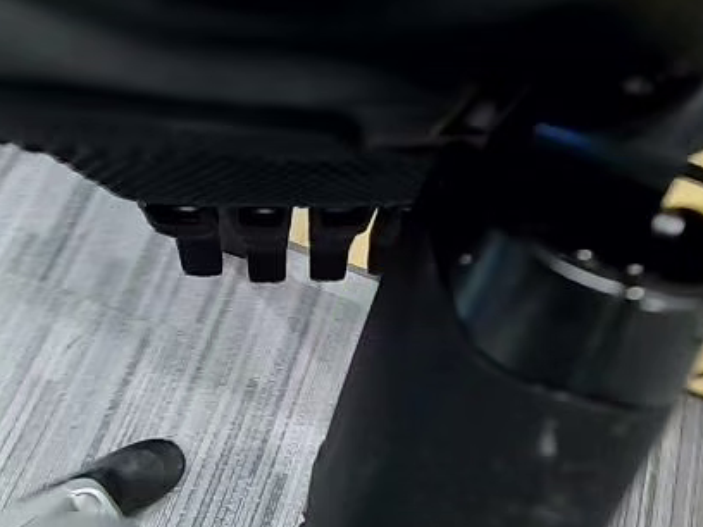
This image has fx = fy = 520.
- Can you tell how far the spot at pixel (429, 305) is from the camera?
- About 5.2 cm.
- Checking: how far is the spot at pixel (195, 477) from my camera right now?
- About 57.2 cm.
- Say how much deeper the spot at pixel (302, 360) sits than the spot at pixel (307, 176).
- About 58.2 cm.
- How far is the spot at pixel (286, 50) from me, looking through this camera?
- About 5.0 cm.
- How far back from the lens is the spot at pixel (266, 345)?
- About 66.0 cm.
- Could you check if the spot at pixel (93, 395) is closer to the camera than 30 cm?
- No.
